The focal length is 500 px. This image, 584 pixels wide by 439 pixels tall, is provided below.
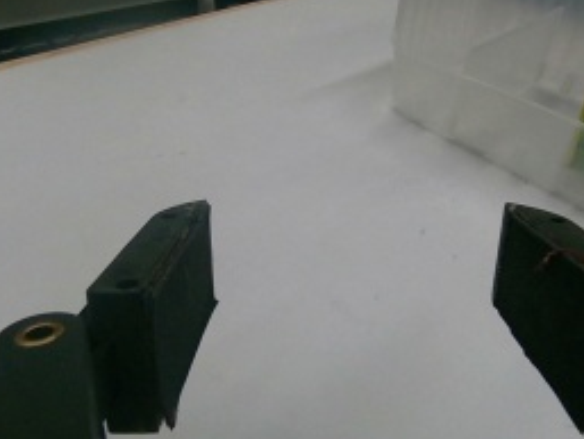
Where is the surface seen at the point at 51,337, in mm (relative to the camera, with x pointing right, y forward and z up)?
(-31, 65, -15)

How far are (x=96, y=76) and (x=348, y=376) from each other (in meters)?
0.306

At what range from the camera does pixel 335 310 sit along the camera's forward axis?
0.226 metres

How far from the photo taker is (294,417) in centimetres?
18.9

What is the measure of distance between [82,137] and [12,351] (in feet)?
0.935

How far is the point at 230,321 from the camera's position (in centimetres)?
22.1

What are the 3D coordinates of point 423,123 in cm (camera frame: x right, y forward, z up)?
(9.2, 34.0, 6.7)

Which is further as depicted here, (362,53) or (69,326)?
(362,53)

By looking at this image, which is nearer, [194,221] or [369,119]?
[194,221]

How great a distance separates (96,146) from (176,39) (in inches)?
6.70

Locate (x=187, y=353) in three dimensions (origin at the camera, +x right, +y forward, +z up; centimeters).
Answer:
(-1.7, 8.3, -2.2)

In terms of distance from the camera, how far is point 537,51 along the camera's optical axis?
359mm

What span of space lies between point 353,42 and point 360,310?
0.305 metres

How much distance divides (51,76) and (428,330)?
1.096ft

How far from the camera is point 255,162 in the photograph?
1.009ft

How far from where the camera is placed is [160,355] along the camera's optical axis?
71 millimetres

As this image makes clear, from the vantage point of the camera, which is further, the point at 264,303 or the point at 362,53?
the point at 362,53

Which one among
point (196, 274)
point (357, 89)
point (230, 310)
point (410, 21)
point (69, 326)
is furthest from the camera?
point (357, 89)

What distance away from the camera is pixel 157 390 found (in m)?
0.071

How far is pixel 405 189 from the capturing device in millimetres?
292

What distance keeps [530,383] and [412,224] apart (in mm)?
100

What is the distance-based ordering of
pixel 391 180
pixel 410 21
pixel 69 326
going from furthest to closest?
pixel 410 21 > pixel 391 180 > pixel 69 326

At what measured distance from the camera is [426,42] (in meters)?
0.352
